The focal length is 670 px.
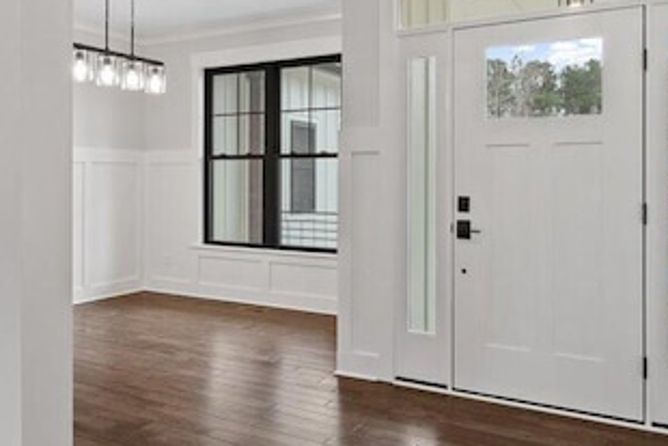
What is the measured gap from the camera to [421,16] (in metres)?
3.98

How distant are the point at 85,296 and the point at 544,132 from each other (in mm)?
4547

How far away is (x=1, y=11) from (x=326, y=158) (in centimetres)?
481

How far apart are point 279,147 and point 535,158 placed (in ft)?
11.1

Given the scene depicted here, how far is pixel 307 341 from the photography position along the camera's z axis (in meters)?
5.10

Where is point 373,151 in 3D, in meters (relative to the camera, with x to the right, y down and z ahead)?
(0.22, -0.43, 4.09)

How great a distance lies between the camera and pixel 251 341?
504cm

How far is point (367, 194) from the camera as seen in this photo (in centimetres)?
413

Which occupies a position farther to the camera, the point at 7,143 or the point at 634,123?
the point at 634,123

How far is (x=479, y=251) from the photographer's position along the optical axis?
385 cm

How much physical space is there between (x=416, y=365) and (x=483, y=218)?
94 cm

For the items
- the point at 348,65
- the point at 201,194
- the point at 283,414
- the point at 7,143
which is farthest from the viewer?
the point at 201,194

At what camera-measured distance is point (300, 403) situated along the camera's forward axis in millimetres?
3651

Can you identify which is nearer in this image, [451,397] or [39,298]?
[39,298]

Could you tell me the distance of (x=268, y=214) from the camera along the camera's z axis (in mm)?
6693

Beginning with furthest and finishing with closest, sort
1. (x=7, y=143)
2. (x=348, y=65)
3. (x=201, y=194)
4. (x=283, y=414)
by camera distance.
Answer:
1. (x=201, y=194)
2. (x=348, y=65)
3. (x=283, y=414)
4. (x=7, y=143)

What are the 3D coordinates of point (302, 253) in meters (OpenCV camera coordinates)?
(-0.32, 0.28, 6.40)

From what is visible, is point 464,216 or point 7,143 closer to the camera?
point 7,143

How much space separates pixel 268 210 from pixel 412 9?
313cm

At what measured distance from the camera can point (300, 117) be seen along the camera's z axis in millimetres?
6598

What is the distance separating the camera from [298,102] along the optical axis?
6.60 meters

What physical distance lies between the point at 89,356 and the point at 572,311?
298 centimetres

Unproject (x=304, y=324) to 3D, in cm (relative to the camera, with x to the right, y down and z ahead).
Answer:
(-27, 85, 573)
